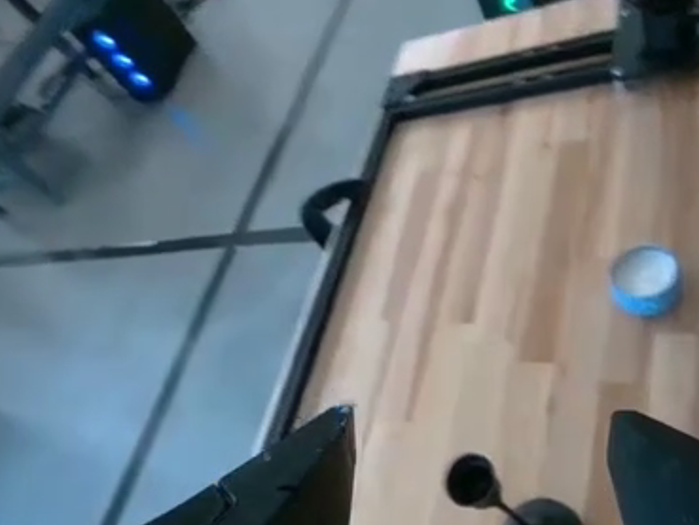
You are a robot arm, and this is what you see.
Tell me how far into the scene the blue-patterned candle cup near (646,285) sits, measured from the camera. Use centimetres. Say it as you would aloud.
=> fifty-five centimetres
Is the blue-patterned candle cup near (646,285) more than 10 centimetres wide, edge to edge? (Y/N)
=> N
